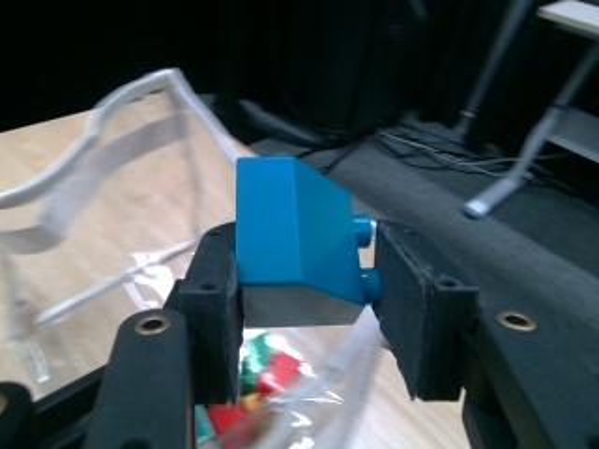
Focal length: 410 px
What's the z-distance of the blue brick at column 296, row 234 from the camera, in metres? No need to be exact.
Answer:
0.09 m
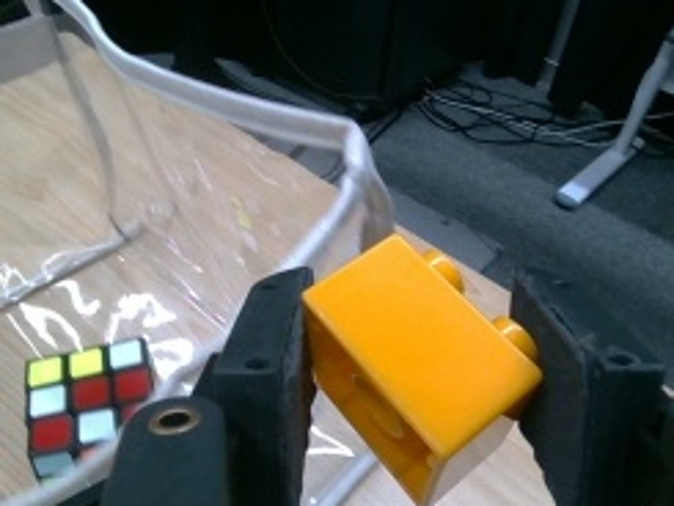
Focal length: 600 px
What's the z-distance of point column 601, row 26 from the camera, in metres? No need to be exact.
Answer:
1.79 m
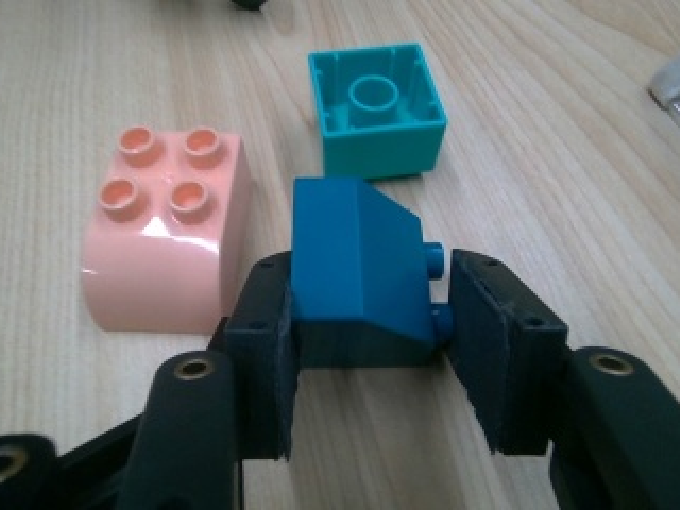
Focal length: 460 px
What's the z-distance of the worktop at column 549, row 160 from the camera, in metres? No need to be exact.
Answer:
0.14 m
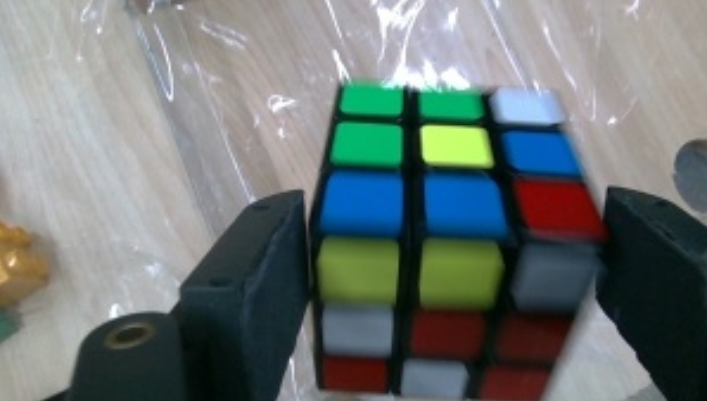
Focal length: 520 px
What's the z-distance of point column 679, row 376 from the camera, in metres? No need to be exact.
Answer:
0.07 m
